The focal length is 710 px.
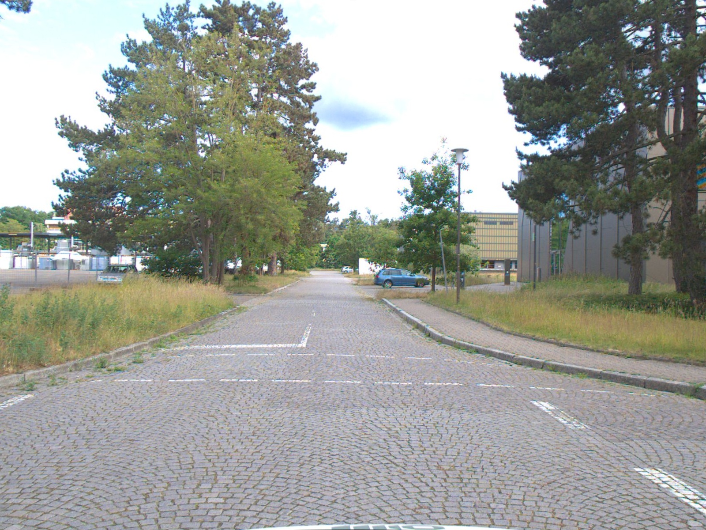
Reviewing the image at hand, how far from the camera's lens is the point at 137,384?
940 cm

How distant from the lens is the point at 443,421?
24.2 feet

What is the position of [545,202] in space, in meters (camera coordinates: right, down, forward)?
(7.33, -2.25, 27.15)

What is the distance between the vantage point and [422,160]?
37923 millimetres

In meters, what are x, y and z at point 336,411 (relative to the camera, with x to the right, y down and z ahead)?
(-0.18, 1.51, 7.73)

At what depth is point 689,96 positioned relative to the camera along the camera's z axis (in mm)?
26609

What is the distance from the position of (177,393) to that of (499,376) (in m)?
4.89

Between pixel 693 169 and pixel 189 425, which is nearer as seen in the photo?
pixel 189 425

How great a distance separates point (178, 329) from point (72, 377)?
733cm

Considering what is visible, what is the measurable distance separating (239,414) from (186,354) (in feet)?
19.0

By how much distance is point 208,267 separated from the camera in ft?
137

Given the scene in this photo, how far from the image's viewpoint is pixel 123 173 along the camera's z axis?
135 ft

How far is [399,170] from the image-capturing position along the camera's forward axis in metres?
37.1

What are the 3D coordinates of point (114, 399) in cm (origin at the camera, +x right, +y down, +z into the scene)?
(-280, 150, 833)

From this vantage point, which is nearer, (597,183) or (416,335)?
(416,335)

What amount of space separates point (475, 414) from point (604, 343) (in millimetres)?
7158

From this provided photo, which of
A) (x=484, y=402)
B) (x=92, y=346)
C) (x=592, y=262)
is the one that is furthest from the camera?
(x=592, y=262)

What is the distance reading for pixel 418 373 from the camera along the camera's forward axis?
1078 cm

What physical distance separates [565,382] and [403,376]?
8.10ft

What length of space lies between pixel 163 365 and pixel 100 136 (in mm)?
40559

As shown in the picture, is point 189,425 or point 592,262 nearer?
point 189,425

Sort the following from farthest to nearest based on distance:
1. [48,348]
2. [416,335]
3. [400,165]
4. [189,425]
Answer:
[400,165] → [416,335] → [48,348] → [189,425]

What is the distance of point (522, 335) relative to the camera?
53.2ft
